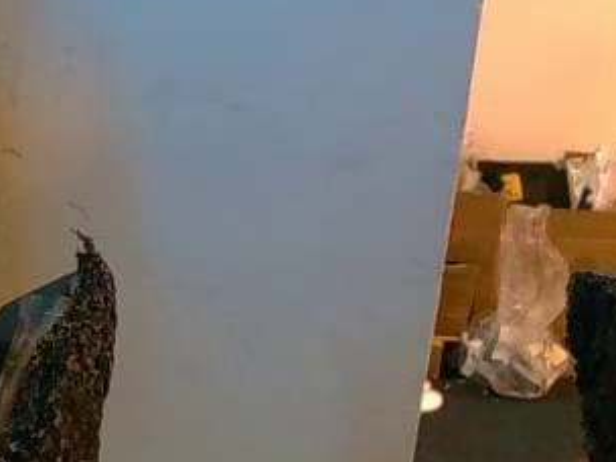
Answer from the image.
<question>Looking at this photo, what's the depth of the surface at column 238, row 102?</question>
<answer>242 millimeters</answer>
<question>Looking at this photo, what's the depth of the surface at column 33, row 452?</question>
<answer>77 millimeters</answer>
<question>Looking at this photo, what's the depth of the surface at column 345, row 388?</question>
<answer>281 millimeters</answer>
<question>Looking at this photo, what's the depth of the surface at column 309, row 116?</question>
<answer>247 millimeters</answer>
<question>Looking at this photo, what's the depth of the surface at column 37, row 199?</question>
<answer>241 millimeters</answer>
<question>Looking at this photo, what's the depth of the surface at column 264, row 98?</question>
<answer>243 millimeters</answer>
